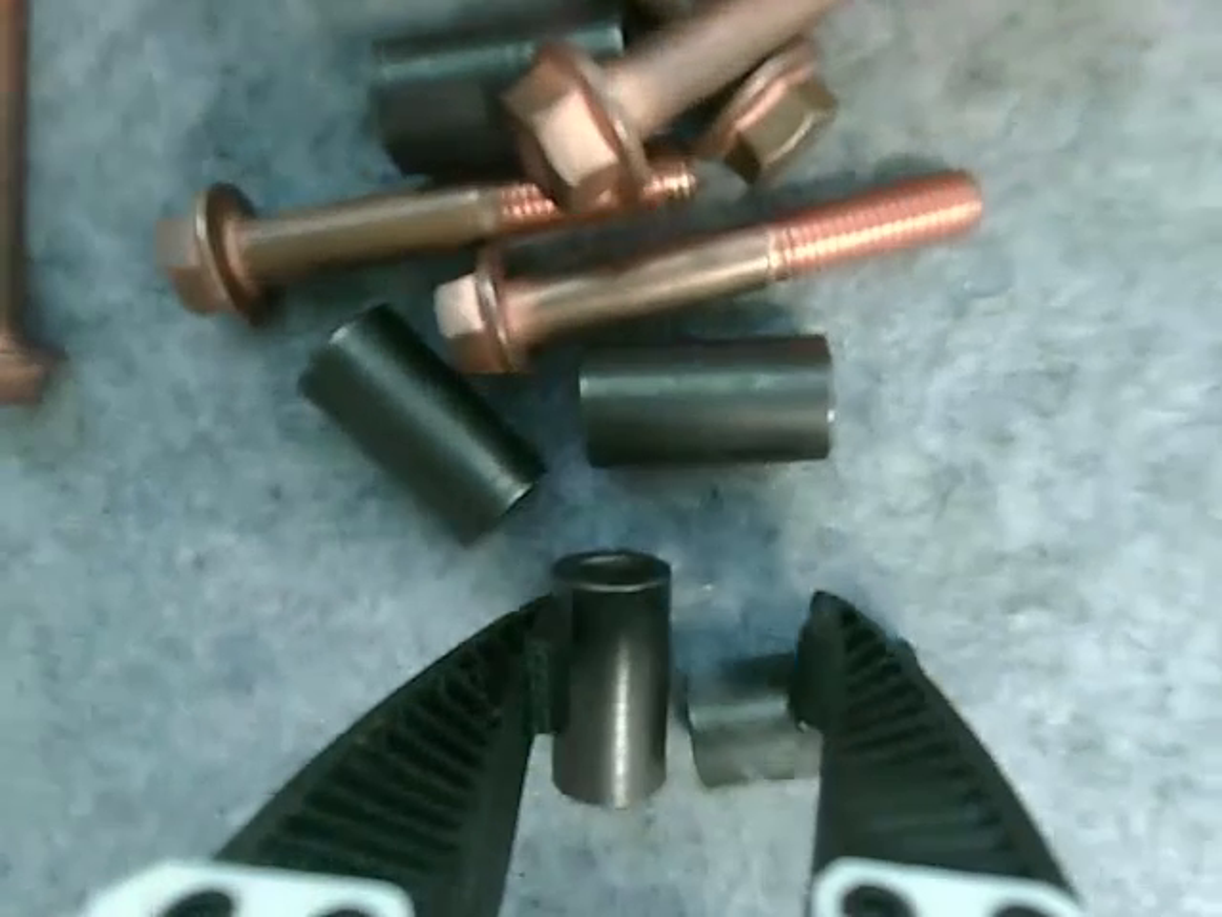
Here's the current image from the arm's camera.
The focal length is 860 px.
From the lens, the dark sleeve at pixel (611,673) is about 4 inches away.
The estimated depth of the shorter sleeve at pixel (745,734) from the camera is 5 inches.
